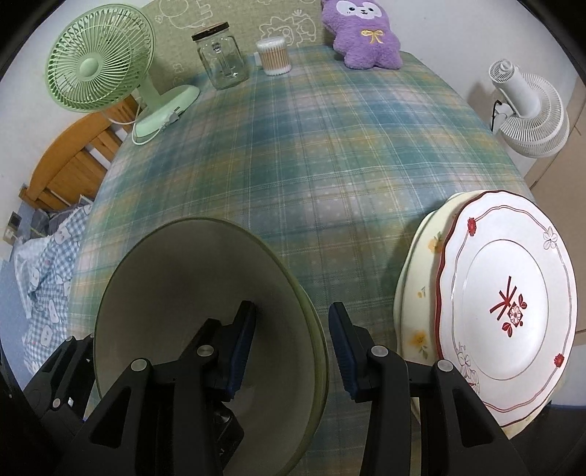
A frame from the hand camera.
Query: What distance is the spot at (x=106, y=235) from the camera at?
Result: around 25.6 centimetres
Query: What distance is the spot at (x=343, y=340) from the camera at?
Result: around 8.6 centimetres
Query: What distance is the spot at (x=268, y=159) from the camera at?
Result: around 24.0 centimetres
Query: What distance is the spot at (x=205, y=74) from the camera at?
Result: around 40.0 centimetres
Query: What distance is the spot at (x=198, y=244) from the camera at?
Result: around 10.8 centimetres
